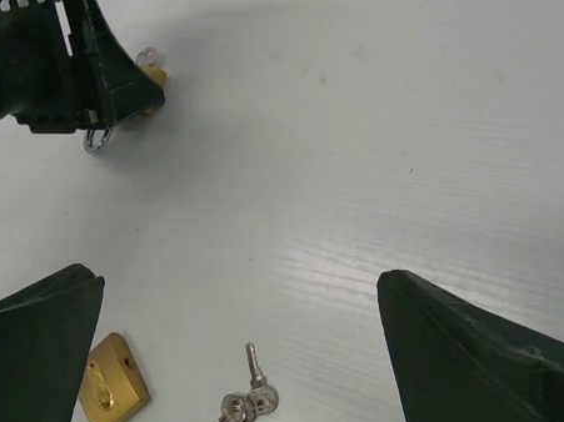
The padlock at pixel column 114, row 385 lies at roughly 33 cm from the camera.
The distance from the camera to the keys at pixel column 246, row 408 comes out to 30 cm.
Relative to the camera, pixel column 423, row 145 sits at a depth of 30 cm.
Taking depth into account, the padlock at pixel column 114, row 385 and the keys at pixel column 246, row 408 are 10 cm apart.
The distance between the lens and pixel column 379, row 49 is 33 cm.
